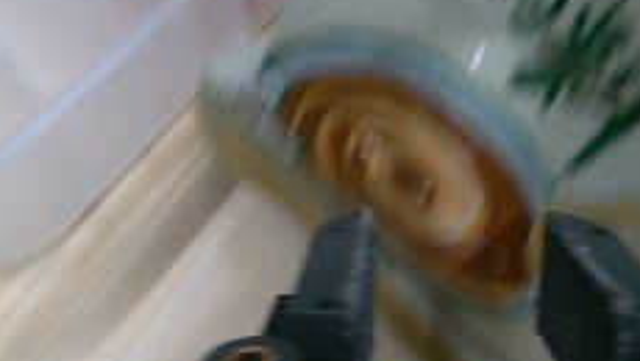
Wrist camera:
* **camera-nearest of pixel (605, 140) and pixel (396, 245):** Pixel (605, 140)
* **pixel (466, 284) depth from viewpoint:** 13.5 cm
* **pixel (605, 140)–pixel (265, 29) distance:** 15.3 cm
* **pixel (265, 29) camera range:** 23.6 cm
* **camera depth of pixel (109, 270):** 17.6 cm
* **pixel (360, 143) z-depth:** 13.9 cm
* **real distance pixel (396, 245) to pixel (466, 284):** 1.9 cm
